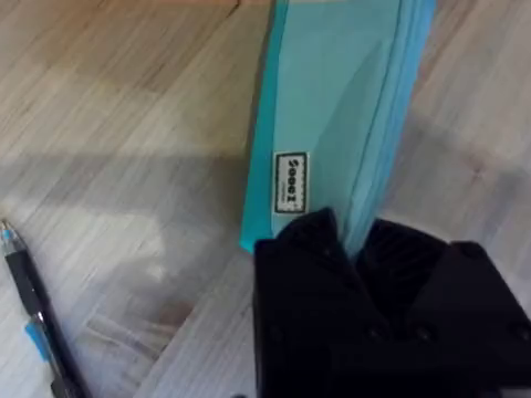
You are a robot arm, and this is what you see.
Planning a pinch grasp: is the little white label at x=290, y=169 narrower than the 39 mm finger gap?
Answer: yes
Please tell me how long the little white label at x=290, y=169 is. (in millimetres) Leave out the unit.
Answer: 30
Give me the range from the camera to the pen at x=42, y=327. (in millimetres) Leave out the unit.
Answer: 213
